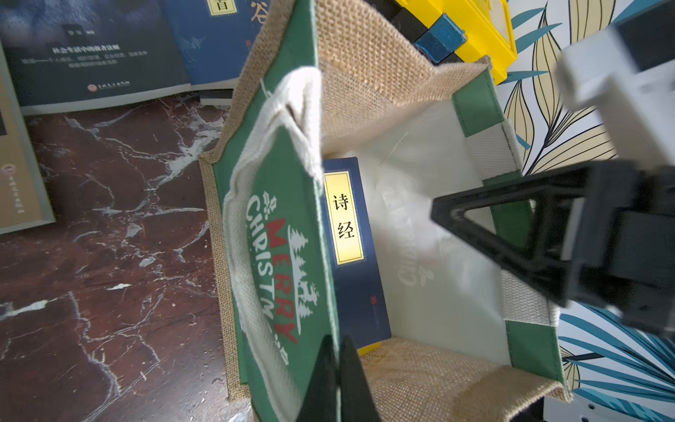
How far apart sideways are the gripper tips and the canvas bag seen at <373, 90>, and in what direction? 2.3 centimetres right
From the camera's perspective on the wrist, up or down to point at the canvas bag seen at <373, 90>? up
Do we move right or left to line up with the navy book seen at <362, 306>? right
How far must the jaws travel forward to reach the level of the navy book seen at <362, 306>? about 11.3 centimetres
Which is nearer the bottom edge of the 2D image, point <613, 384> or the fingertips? point <613, 384>
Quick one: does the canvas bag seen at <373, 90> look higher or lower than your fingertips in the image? higher
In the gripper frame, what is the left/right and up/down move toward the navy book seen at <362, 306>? 2.6 centimetres right / 10.5 centimetres down
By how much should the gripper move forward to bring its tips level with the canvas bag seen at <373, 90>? about 10.3 centimetres
